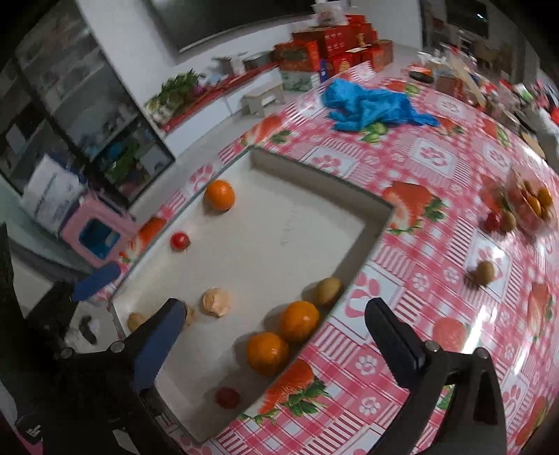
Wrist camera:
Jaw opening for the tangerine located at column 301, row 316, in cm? That'd be about 2.9 centimeters.
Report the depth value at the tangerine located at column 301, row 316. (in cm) I'd estimate 15.6 centimeters.
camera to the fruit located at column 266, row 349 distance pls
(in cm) The depth is 14.8 centimeters.
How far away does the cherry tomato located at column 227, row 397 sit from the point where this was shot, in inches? It's about 5.7 inches away.
